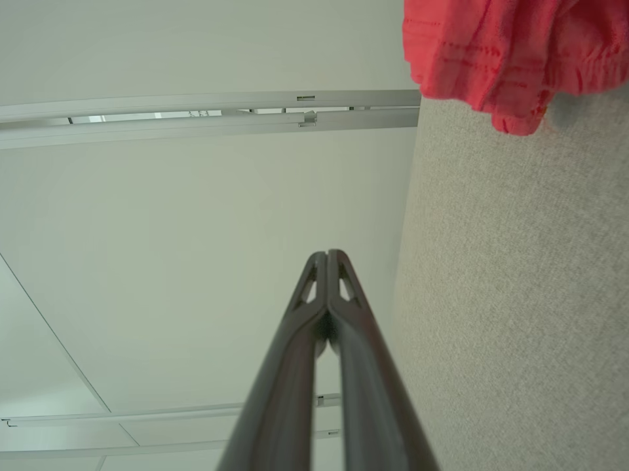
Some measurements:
Q1. Need the farther of the surface at [19, 337] and the garment located at [514, 52] from the camera.
A1. The surface at [19, 337]

Q2. Depth order question: does the surface at [533, 224] come after the surface at [198, 237] going away from the camera?
A2. No

Q3. which one is more distant the surface at [561, 70] or the surface at [177, 416]
A3. The surface at [177, 416]

Q4. Depth reading at the surface at [172, 409], in centimeters?
A4. 113.7 centimetres

Q5. Tell me how far into the scene the surface at [408, 118] sits, measured from the camera. [centimeters]
A5. 66.6 centimetres

